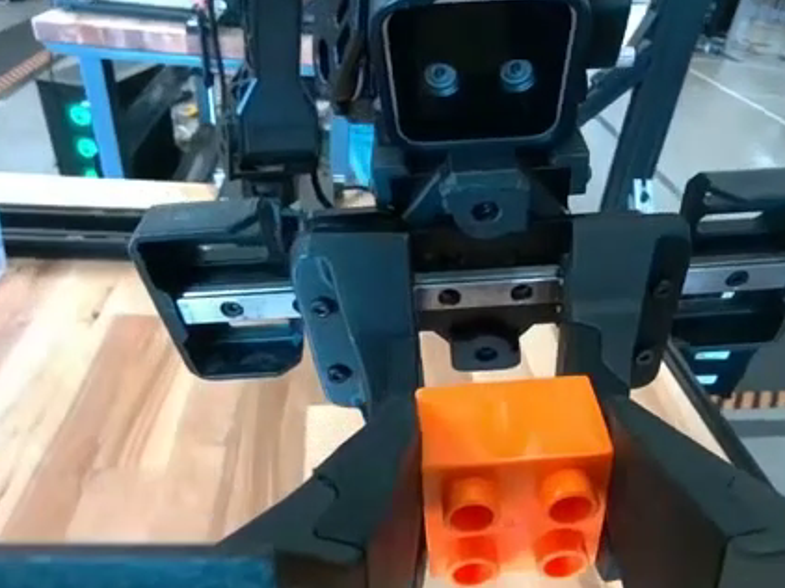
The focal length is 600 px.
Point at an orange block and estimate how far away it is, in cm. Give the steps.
Location: (516, 434)
Edges: (510, 382), (524, 568)
Apparent size = √((524 − 510)² + (568 − 382)²) = 187 px
Actual size ≈ 3.3 cm
Distance from the camera = focal length × actual size / apparent size = 600 × 3.3 / 187 = 10.6 cm
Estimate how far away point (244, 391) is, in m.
0.457
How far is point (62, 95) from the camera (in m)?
1.836
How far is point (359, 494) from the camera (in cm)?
6.9
